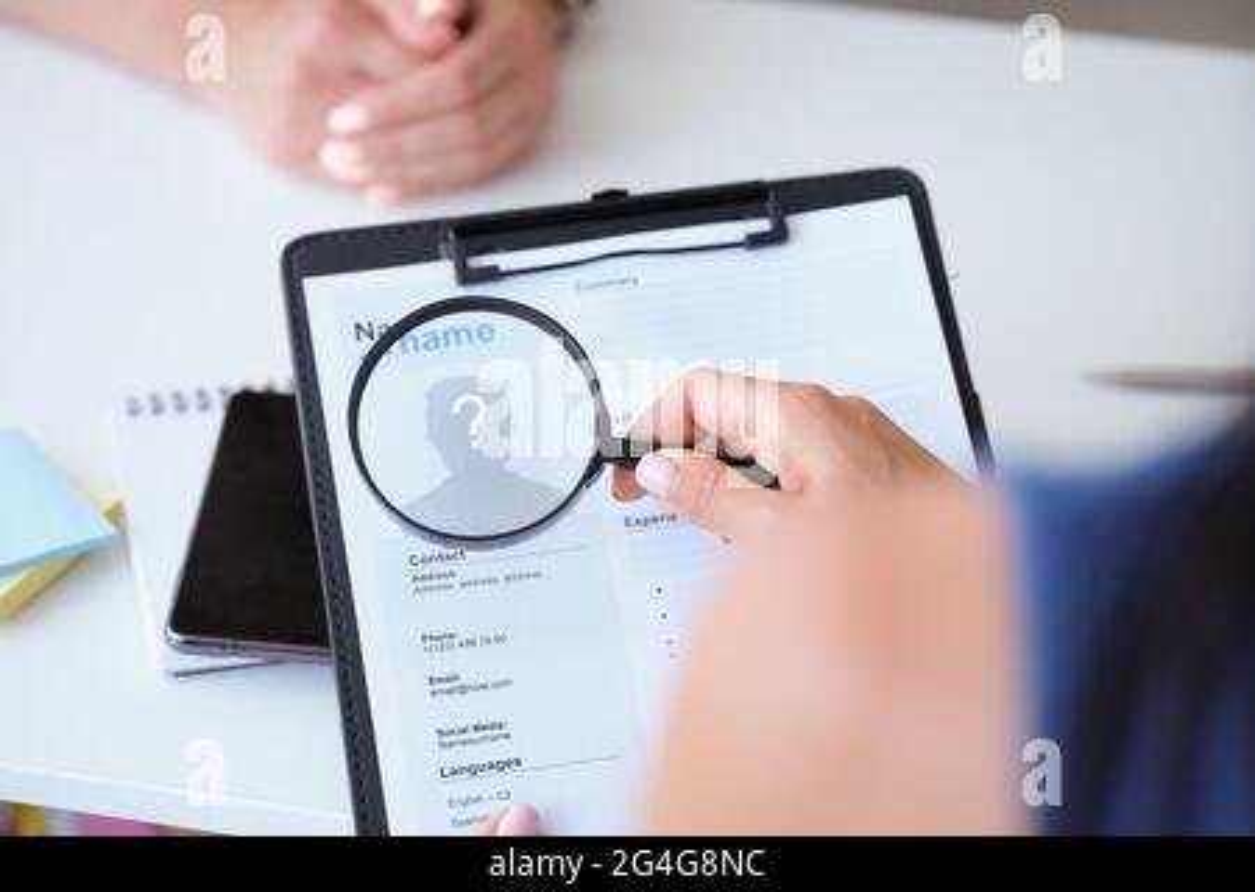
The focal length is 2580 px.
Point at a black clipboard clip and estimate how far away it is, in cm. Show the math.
Position in the image: (612, 224)
Endpoints: (442, 249), (782, 207)
Span in the image = sqrt((782 - 442)**2 + (249 - 207)**2) = 343 px
Actual span ~ 13.4 cm
Distance = focal length * actual span / span in the image = 2580 * 13.4 / 343 = 100.8 cm
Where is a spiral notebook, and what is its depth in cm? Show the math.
Position in the image: (168, 500)
Endpoints: (163, 670), (177, 388)
Span in the image = sqrt((177 - 163)**2 + (670 - 388)**2) = 282 px
Actual span ~ 11.7 cm
Distance = focal length * actual span / span in the image = 2580 * 11.7 / 282 = 107.0 cm
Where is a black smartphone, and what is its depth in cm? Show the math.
Position in the image: (252, 544)
Endpoints: (246, 653), (263, 394)
Span in the image = sqrt((263 - 246)**2 + (653 - 394)**2) = 260 px
Actual span ~ 10.3 cm
Distance = focal length * actual span / span in the image = 2580 * 10.3 / 260 = 102.2 cm
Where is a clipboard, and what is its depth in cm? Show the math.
Position in the image: (522, 260)
Endpoints: (316, 505), (902, 171)
Span in the image = sqrt((902 - 316)**2 + (505 - 171)**2) = 675 px
Actual span ~ 26.2 cm
Distance = focal length * actual span / span in the image = 2580 * 26.2 / 675 = 100.1 cm
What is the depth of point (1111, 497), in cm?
64.3
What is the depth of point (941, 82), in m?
1.212
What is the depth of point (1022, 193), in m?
1.173
